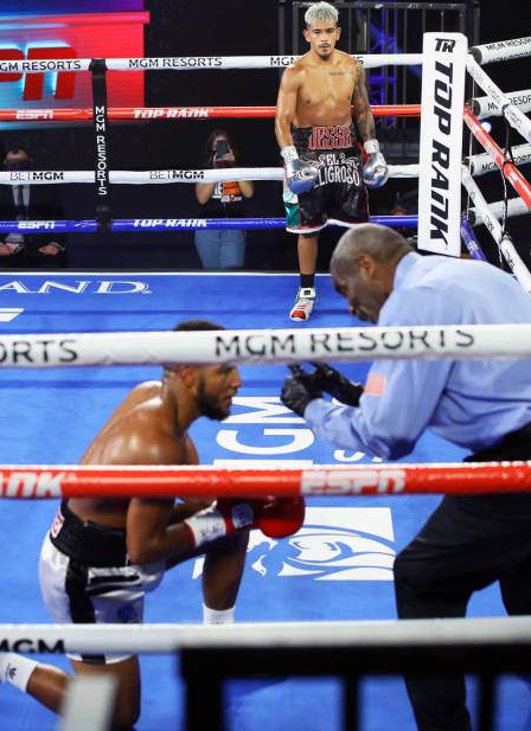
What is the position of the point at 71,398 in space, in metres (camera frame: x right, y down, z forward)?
(-0.81, 0.14, 4.55)

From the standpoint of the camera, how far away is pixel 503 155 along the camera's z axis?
4.32m

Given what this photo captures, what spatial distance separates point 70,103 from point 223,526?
7.47 metres

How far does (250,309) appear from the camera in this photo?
559 cm

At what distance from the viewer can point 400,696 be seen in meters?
2.65

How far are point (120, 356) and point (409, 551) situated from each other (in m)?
0.98

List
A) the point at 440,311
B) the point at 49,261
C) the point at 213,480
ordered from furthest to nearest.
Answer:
the point at 49,261, the point at 440,311, the point at 213,480

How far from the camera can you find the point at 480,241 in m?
9.00

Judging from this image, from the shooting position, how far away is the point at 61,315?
5.58 meters

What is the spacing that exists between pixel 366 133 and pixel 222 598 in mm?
3546

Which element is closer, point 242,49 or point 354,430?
point 354,430

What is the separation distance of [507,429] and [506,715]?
0.72 m

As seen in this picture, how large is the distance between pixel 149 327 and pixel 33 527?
2.03 metres

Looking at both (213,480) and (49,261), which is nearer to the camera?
(213,480)

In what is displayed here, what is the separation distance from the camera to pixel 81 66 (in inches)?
224

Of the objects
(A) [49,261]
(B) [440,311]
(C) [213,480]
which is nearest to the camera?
(C) [213,480]

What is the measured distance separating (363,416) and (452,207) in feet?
9.52

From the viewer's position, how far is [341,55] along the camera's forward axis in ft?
18.3

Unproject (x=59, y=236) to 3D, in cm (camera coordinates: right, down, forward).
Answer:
(-154, -97, 813)

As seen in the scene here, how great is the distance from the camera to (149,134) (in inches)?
361

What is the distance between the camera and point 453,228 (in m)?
4.99

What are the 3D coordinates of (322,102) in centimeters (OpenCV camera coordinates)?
(29, -134, 553)

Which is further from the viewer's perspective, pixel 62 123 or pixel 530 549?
pixel 62 123
